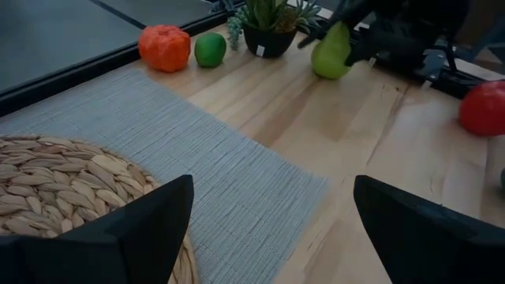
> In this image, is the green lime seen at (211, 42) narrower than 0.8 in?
no
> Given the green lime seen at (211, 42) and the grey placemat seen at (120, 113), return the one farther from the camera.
the green lime
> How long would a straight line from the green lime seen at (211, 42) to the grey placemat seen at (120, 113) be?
17.8 cm
